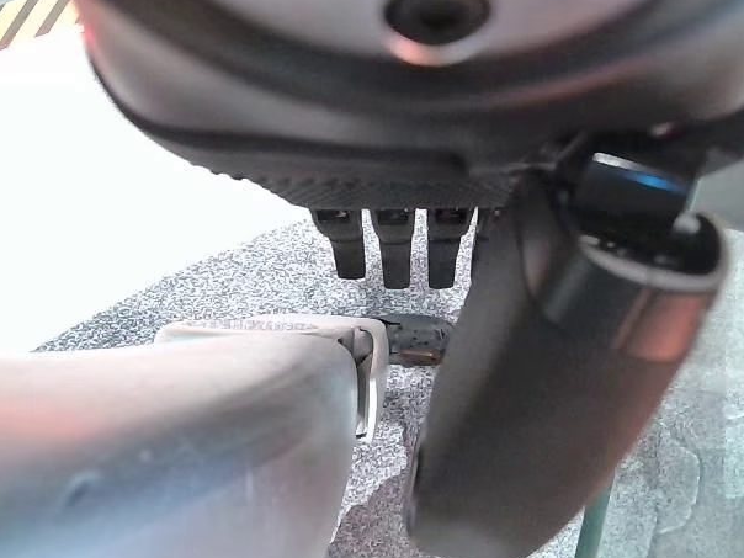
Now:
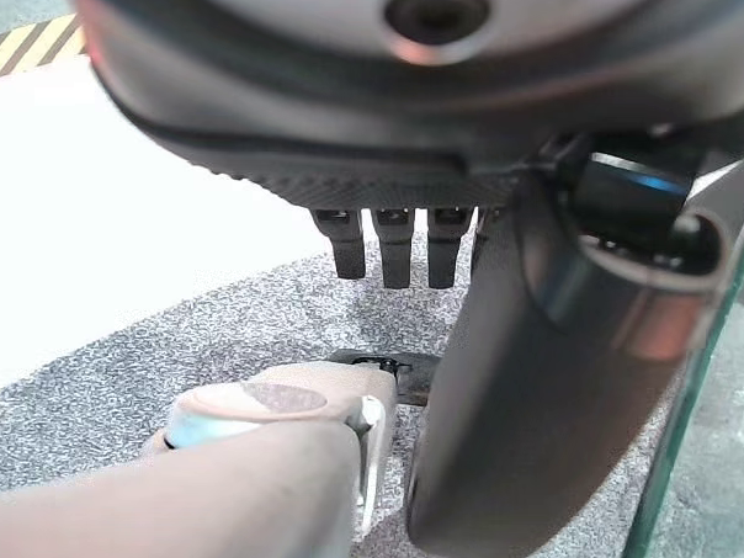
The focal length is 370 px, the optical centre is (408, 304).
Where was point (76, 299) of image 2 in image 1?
[56, 284]
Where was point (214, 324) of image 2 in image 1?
[198, 298]
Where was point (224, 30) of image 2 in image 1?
on the gripper
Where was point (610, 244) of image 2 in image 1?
on the gripper
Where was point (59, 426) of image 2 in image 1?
hidden
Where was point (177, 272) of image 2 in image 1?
[156, 249]
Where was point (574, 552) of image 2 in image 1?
hidden
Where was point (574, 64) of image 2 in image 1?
on the gripper
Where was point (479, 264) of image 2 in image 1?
on the gripper
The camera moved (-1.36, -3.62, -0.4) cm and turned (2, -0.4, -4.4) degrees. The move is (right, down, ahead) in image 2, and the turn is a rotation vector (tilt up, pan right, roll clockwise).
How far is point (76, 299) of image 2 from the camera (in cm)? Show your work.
In image 1: (56, 284)
Lens distortion: small
Corrected for the turn = (56, 284) rotated by (-2, 0.4, 4.4) degrees = (64, 270)
Parallax in y = 270 - 299 = -29 px
Pixels from centre = 270 - 304 = -34 px
Depth = (focal length * move down - pixels from centre * move ahead) / parallax = (370 * (-3.62) - (-34) * (-0.4)) / (-29) = (-1339.4 - 13.6) / (-29) = -1353 / (-29) = 46.7 cm
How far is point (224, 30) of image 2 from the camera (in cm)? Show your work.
In image 1: it moves with the camera, so can't triangulate
Estimated depth ~ 4.5 cm
